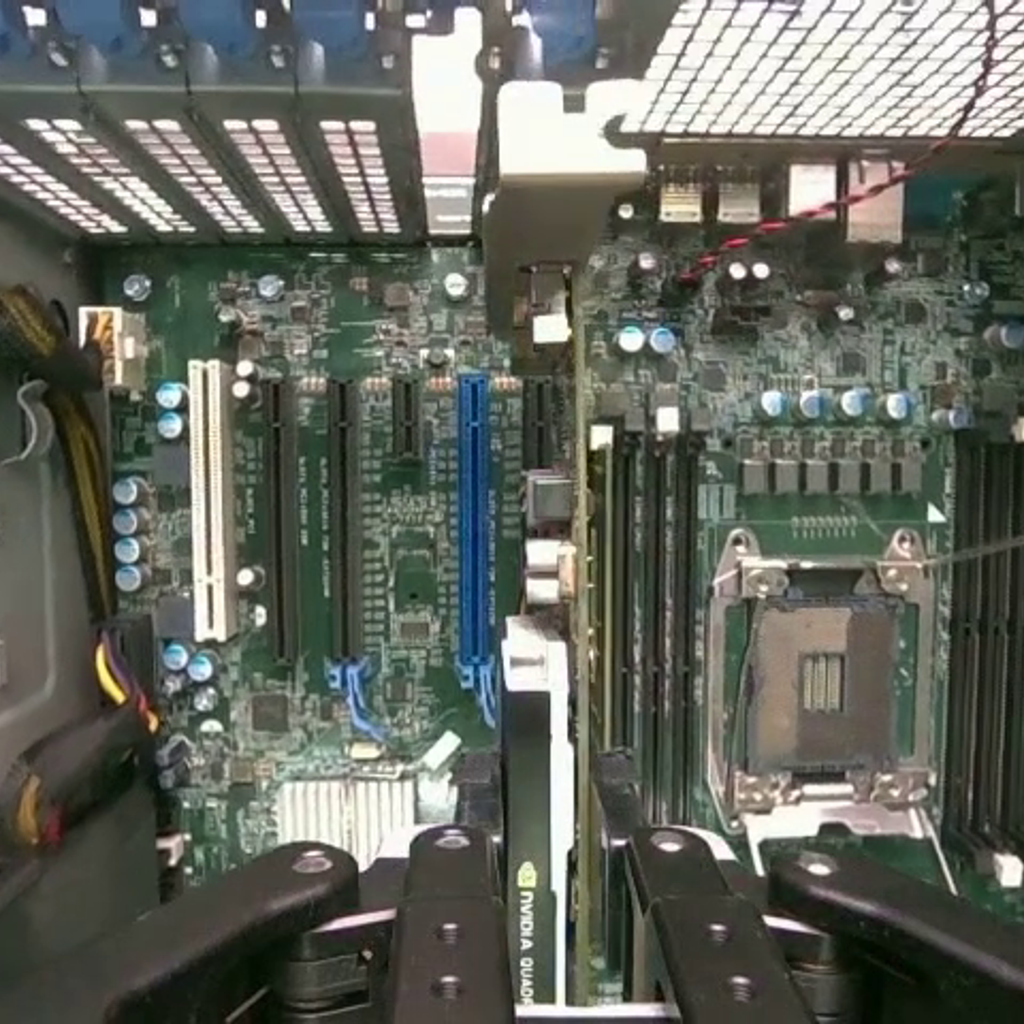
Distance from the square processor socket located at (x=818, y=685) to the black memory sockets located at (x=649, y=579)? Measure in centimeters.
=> About 6.8 cm.
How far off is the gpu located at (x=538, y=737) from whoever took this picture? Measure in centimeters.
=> About 13.8 cm.
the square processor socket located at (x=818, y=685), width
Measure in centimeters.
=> 7.8 cm
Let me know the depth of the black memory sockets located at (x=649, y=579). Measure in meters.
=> 0.273 m, roughly.
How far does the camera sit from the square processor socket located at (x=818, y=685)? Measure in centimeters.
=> Close to 27.9 cm.
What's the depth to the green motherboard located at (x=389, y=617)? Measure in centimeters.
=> It's about 27.3 cm away.
